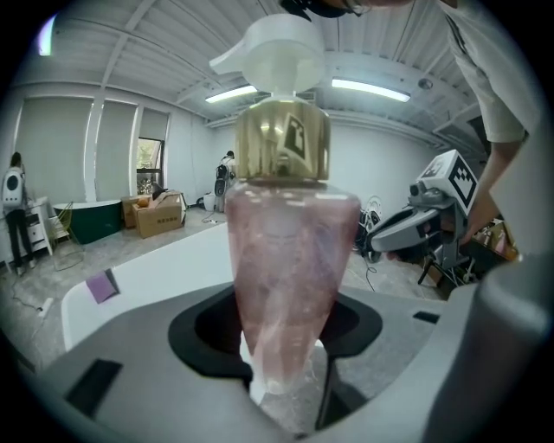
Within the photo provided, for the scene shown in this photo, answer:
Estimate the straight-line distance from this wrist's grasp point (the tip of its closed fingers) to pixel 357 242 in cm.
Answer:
263.3

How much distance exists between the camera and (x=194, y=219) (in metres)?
2.704

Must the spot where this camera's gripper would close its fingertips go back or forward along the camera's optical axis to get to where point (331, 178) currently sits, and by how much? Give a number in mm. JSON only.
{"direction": "forward", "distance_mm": 2808}

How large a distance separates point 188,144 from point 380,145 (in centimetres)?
501.8

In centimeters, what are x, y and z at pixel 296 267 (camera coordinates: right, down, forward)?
(1.3, 3.1, 8.0)

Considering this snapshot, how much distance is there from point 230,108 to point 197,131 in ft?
3.955

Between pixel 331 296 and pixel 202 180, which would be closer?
pixel 331 296

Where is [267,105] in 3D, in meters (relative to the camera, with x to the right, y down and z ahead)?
(-0.006, -0.081, 0.075)

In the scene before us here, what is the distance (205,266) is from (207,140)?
14.084 feet

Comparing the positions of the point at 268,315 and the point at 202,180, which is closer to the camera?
the point at 268,315

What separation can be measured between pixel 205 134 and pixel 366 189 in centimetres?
484.9

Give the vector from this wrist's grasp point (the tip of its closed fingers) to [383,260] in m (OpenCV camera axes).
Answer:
(1.888, 0.671, 1.787)

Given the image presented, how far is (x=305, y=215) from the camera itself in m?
0.077

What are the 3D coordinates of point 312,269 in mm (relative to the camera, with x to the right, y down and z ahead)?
(23, 33, 81)

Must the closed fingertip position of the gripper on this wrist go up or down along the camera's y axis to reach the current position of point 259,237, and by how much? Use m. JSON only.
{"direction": "up", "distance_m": 0.042}

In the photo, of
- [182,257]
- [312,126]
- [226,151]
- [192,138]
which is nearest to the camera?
[312,126]

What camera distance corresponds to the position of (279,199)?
77 mm

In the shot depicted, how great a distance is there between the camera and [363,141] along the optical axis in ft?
8.070

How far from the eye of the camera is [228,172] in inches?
126.28

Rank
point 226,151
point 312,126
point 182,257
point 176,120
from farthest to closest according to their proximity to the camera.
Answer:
point 226,151, point 176,120, point 182,257, point 312,126

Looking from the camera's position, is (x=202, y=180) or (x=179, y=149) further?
(x=202, y=180)

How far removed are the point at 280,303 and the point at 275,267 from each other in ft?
0.096

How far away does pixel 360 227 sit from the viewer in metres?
2.147

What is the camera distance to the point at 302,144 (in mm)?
79

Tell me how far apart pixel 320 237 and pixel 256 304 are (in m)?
0.069

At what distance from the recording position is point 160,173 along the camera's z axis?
2671 mm

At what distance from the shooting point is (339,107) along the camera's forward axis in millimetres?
2345
